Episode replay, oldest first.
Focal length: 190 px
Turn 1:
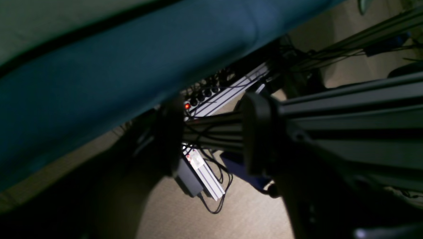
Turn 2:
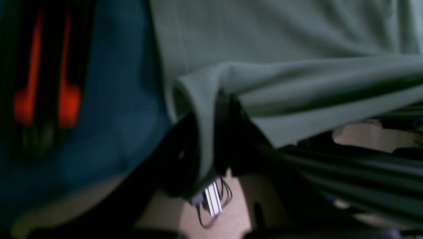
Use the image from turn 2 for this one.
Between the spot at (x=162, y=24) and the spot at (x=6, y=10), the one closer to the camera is the spot at (x=6, y=10).
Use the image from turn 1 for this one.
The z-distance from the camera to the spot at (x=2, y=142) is 127 millimeters.
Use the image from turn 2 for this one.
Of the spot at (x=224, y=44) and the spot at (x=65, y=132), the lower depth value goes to the spot at (x=65, y=132).
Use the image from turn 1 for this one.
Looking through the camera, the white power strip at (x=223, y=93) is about 1048 millimeters away.
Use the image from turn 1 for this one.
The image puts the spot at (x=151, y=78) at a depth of 162 millimeters.
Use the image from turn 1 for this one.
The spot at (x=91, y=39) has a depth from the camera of 147 millimeters.
